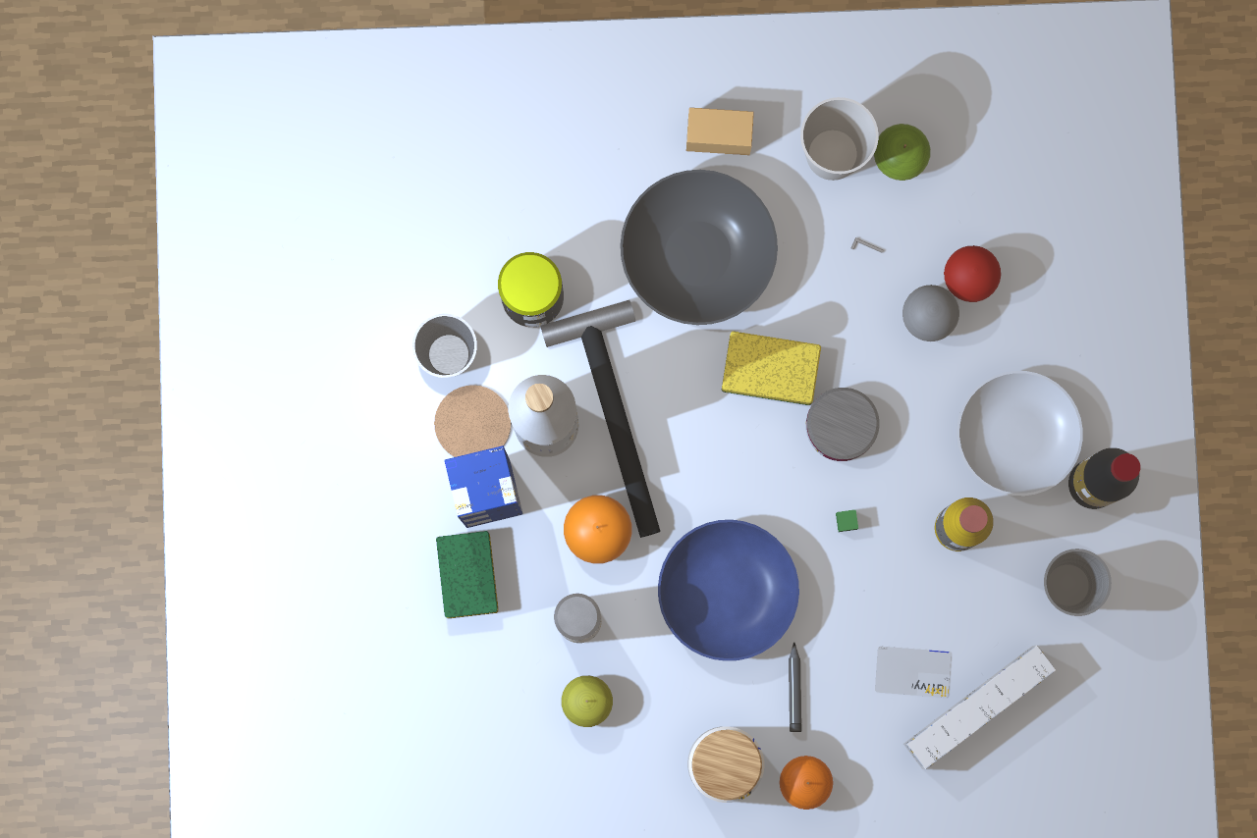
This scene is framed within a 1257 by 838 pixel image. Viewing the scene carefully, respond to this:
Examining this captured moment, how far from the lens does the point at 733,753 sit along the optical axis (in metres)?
3.328

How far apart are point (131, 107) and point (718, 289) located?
1306 mm

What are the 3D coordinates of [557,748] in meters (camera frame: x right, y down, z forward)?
(-0.083, 0.385, 3.423)

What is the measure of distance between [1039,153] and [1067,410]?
31.3 centimetres

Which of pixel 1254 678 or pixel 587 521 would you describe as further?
pixel 1254 678

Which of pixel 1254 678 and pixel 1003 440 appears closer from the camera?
pixel 1003 440

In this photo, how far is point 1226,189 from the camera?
14.424ft

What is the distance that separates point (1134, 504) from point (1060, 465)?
10.2cm

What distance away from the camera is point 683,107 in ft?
11.487

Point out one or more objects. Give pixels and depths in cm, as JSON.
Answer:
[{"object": "bottle", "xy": [963, 524], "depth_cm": 329.0}, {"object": "ball", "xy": [930, 313], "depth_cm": 340.9}]

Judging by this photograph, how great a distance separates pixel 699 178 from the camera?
11.321ft

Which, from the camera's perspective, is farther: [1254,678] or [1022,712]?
[1254,678]

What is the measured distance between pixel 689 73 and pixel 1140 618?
0.839 metres

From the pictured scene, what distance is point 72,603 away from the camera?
4332mm

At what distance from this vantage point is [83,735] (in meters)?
4.312

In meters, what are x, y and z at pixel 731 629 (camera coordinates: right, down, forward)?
(0.120, 0.247, 3.433)

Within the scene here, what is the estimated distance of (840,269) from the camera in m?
3.481

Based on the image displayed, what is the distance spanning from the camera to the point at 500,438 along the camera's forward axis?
3456mm
